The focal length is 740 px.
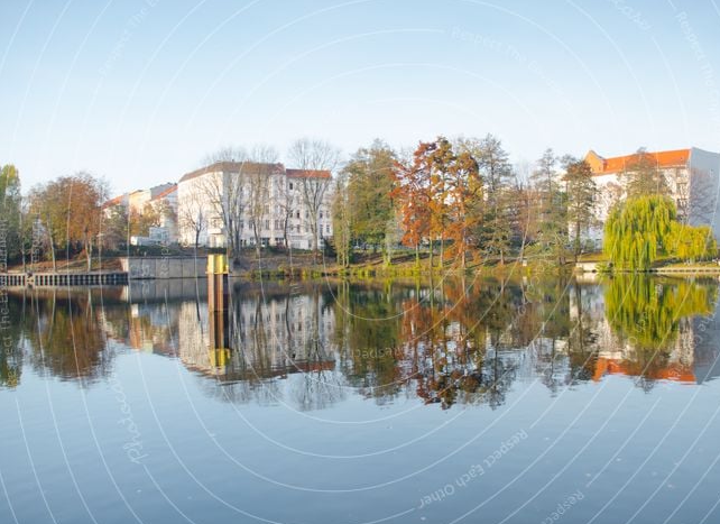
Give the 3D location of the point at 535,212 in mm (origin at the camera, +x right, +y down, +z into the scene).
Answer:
(11714, -3295, 49153)

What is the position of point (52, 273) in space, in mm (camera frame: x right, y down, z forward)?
(-23884, 879, 58858)

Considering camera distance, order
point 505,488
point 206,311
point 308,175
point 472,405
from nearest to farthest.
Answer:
point 505,488 → point 472,405 → point 206,311 → point 308,175

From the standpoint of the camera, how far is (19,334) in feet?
66.9

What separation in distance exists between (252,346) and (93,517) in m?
10.5

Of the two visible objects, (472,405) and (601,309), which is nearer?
(472,405)

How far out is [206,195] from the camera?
63.8 metres

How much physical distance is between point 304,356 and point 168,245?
55.0 m

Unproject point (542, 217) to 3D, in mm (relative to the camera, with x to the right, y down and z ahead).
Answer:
(12400, -3055, 50089)

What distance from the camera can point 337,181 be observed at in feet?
169

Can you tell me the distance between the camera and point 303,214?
71437mm

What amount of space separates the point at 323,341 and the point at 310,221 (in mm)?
50727

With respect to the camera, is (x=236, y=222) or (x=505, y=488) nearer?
(x=505, y=488)

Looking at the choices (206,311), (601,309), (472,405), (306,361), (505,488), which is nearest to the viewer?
(505,488)

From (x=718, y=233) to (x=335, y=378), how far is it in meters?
60.4

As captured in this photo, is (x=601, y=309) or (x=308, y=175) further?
(x=308, y=175)

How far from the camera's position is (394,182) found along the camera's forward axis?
4848 centimetres

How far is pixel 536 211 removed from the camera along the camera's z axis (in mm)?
48779

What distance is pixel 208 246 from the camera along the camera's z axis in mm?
68280

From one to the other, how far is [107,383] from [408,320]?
1006cm

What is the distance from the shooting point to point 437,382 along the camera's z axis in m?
11.7

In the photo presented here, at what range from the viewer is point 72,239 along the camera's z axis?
6130 centimetres

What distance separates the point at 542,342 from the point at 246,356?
20.5 feet
